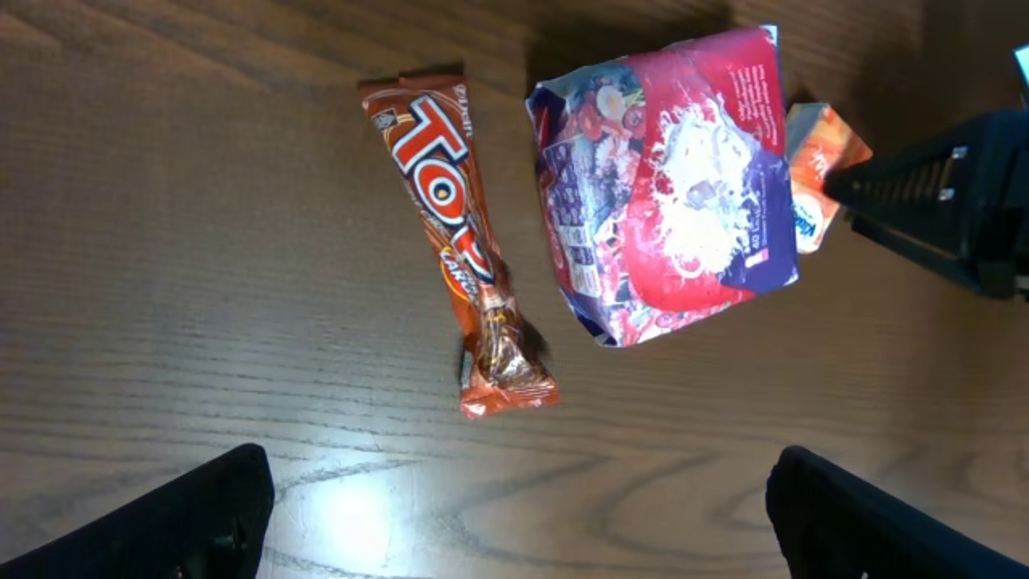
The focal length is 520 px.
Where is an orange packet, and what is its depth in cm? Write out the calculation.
Pixel: (415, 106)
Edge pixels: (409, 77), (507, 407)
Size in pixels = √((507 - 409)² + (407 - 77)²) = 344 px
Real size ≈ 17.0 cm
Distance from the camera = focal length · real size / size in pixels = 520 · 17.0 / 344 = 25.7 cm
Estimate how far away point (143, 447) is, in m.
0.246
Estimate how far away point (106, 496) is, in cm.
24.5
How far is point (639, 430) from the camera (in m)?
0.331
